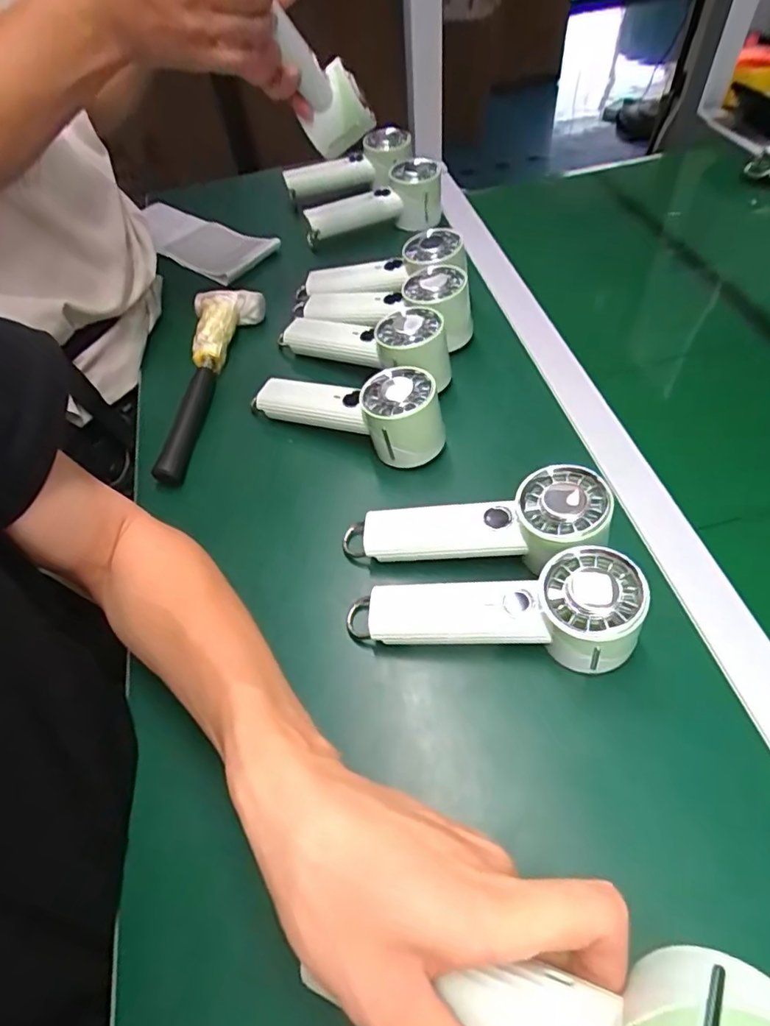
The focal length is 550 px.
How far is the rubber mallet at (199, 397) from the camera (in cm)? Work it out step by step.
Edge pixels: (246, 290), (154, 478)
Physical size: about 20.9 cm
Size in pixels = sqrt((246 - 154)^2 + (478 - 290)^2) = 209 px
Distance = focal length * physical size / size in pixels = 550 * 20.9 / 209 = 55.0 cm
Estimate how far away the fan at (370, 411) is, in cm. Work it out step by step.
Edge pixels: (252, 406), (437, 391)
Physical size: about 16.6 cm
Size in pixels = sqrt((437 - 252)^2 + (406 - 391)^2) = 186 px
Distance = focal length * physical size / size in pixels = 550 * 16.6 / 186 = 49.1 cm
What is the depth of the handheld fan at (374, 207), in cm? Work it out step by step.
Edge pixels: (304, 211), (441, 192)
Physical size: about 16.7 cm
Size in pixels = sqrt((441 - 304)^2 + (211 - 192)^2) = 138 px
Distance = focal length * physical size / size in pixels = 550 * 16.7 / 138 = 66.6 cm
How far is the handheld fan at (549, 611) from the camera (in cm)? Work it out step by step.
Edge pixels: (354, 604), (637, 644)
Physical size: about 19.7 cm
Size in pixels = sqrt((637 - 354)^2 + (644 - 604)^2) = 286 px
Distance = focal length * physical size / size in pixels = 550 * 19.7 / 286 = 37.9 cm
